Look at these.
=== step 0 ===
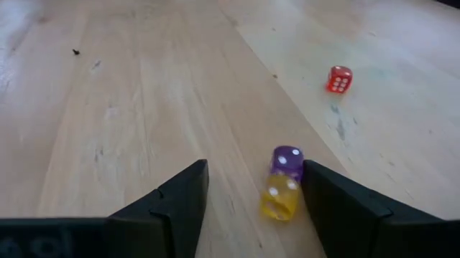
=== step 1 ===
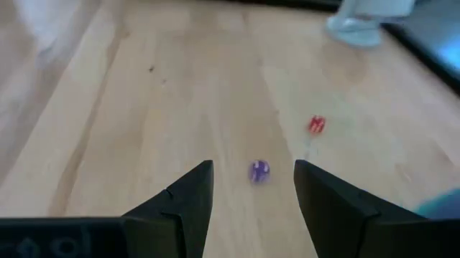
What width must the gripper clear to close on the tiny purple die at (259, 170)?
0.019 meters

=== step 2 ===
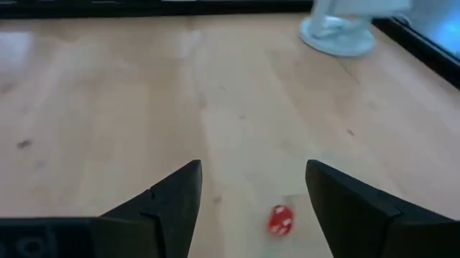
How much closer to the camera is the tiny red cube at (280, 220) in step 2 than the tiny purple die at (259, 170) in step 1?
0.057 meters

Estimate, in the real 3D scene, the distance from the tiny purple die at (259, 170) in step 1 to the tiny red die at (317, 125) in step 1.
0.094 meters

